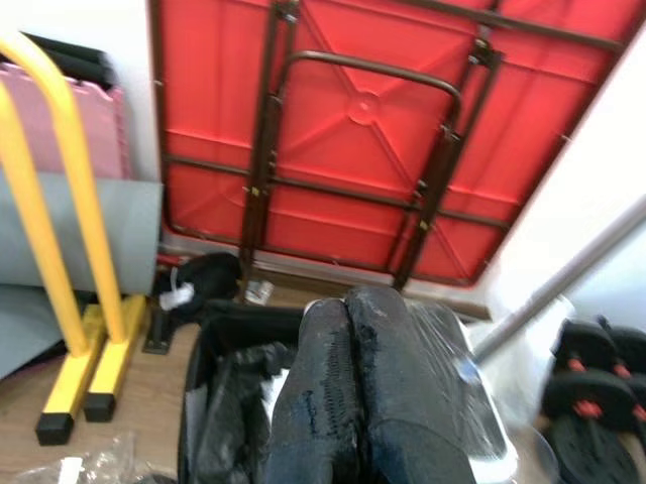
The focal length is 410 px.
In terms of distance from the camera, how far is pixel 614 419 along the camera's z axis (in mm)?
1044

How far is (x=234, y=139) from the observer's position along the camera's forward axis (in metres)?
0.889

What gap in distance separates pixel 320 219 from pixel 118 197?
45.2 cm

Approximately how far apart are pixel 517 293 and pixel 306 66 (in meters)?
0.766

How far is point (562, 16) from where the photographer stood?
0.712 metres

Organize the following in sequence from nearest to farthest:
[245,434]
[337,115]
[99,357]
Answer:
[245,434], [337,115], [99,357]

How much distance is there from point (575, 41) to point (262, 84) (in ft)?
1.874

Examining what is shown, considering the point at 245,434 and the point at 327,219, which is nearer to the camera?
the point at 245,434

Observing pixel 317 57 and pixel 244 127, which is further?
pixel 244 127

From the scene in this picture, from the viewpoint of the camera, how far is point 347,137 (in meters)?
0.872

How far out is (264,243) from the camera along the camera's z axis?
1071mm

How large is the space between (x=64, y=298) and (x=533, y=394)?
1084 millimetres

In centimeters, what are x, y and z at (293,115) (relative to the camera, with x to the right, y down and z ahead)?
(-7.1, -25.9, 84.6)

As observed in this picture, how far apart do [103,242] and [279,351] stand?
40.3cm

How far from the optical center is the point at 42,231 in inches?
27.64

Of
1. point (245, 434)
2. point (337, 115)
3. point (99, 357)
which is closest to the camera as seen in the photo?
point (245, 434)

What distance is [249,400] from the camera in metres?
0.778

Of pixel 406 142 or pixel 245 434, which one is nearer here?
pixel 245 434

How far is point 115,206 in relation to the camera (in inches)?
33.57

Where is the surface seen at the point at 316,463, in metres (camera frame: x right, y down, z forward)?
(-0.003, 0.063, 0.115)

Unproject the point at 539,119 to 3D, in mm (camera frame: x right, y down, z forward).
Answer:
(432, -247, 831)

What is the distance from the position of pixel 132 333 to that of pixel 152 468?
316 millimetres

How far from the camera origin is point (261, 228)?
1.021 metres
